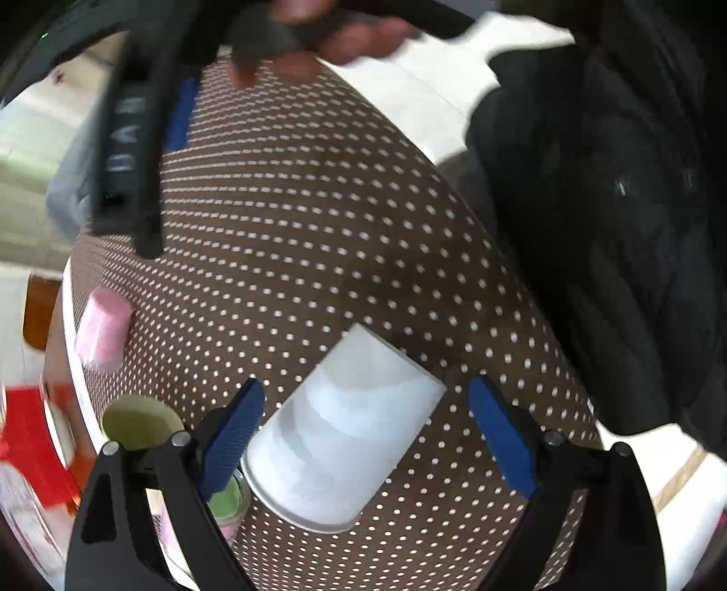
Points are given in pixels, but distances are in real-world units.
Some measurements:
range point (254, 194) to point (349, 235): 9.0 cm
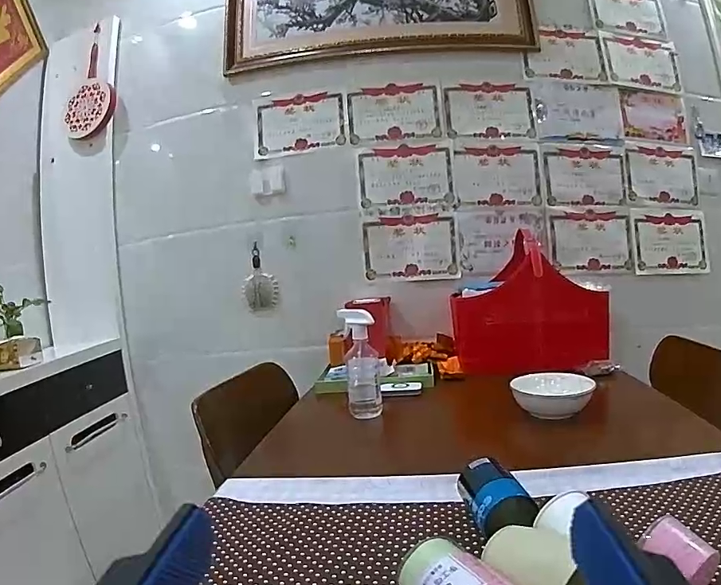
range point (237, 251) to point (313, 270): 25.2 cm
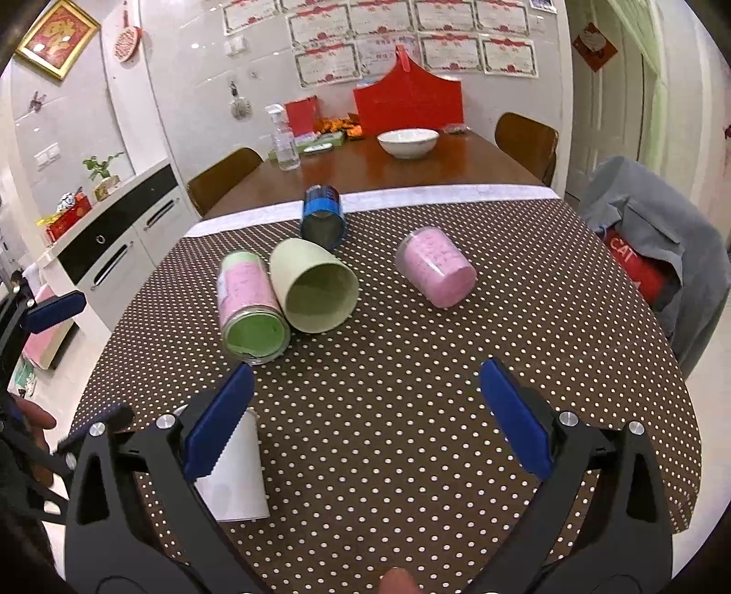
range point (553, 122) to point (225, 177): 151.7 cm
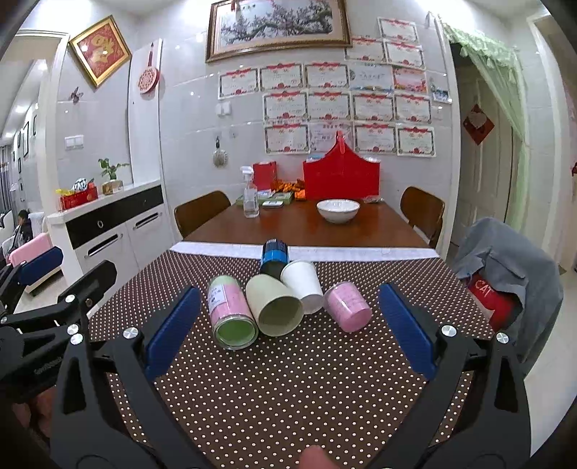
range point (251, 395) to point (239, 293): 17.7 cm
